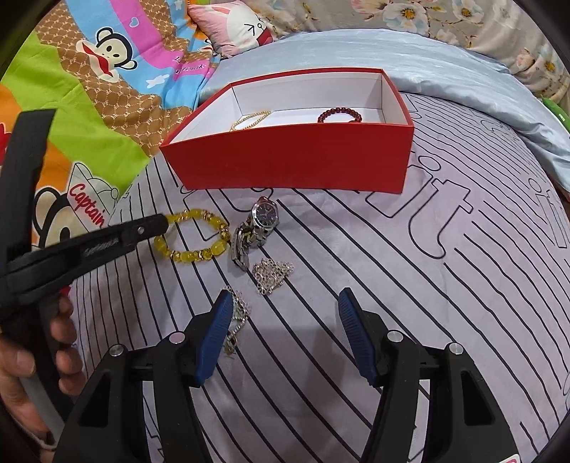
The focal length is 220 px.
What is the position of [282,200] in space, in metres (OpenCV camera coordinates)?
(-0.003, -0.034, 0.192)

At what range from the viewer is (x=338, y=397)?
0.335 ft

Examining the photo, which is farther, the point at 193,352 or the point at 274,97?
the point at 274,97

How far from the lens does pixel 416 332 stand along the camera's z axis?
0.112 m

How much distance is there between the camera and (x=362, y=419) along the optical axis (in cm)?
9.0

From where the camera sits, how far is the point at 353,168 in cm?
16.0

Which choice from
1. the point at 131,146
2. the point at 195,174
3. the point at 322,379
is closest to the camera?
the point at 322,379

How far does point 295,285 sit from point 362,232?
63 mm

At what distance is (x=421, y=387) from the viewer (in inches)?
3.58

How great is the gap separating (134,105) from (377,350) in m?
0.555

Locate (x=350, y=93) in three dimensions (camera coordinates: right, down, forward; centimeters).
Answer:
(8.9, -20.4, 25.0)

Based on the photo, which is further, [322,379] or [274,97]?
[274,97]

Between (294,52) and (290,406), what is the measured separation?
2.402 feet

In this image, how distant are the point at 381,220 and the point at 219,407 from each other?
178 millimetres

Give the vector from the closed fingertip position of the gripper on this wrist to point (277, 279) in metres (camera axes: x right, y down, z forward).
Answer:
(-0.007, -0.009, 0.024)

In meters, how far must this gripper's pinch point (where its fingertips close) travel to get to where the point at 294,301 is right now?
0.014

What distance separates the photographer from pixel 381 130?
125 millimetres

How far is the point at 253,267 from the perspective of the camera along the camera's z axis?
161 millimetres

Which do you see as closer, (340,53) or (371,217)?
(371,217)

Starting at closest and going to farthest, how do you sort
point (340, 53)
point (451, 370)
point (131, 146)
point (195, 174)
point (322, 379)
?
point (451, 370) < point (322, 379) < point (195, 174) < point (131, 146) < point (340, 53)

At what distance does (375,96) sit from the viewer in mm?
242

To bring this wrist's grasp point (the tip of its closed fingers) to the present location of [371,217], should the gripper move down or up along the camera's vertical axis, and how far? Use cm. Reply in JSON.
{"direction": "up", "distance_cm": 5.4}

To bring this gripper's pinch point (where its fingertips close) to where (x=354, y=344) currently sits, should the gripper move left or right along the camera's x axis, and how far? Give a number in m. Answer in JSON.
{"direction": "right", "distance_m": 0.029}

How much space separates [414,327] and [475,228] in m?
0.102

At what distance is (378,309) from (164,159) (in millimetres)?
348

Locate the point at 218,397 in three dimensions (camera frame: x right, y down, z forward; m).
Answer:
(-0.044, 0.103, 0.112)

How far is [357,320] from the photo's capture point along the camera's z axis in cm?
8.8
